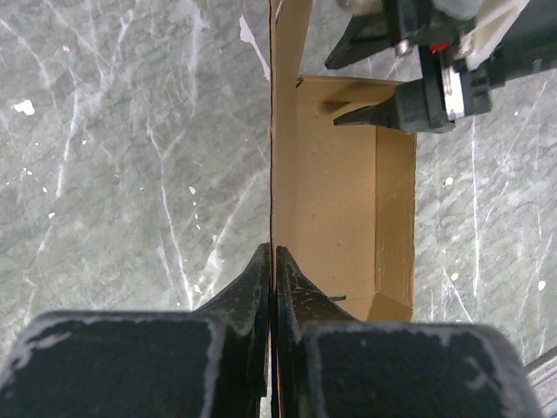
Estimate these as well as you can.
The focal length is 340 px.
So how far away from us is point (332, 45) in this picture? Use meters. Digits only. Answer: 0.292
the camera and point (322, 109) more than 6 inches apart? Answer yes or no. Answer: Yes
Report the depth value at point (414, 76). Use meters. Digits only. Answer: 0.309
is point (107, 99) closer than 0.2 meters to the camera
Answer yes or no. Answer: No
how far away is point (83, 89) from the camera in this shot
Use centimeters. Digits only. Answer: 25.8
